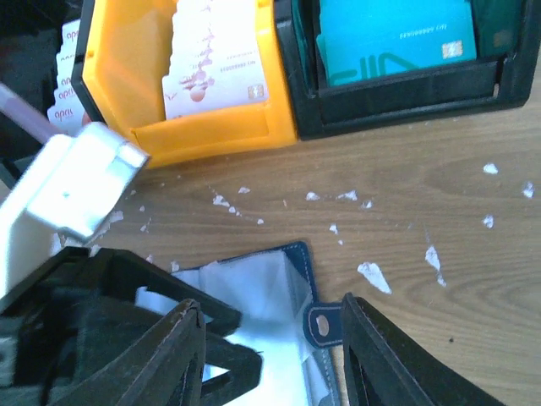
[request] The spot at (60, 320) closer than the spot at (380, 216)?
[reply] Yes
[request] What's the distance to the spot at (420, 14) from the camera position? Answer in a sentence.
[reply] I'd estimate 20.5 cm.
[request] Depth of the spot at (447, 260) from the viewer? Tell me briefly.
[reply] 18.5 cm from the camera.
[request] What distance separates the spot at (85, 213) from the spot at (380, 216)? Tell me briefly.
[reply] Around 15.8 cm.
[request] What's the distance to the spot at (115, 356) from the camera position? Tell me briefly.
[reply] About 11.5 cm.
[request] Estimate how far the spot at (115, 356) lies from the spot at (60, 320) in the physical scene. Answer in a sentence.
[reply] They're about 3.0 cm apart.
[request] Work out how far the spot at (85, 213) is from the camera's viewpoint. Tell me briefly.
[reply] 12.1 cm.
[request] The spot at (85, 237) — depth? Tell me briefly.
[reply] Looks like 12.2 cm.
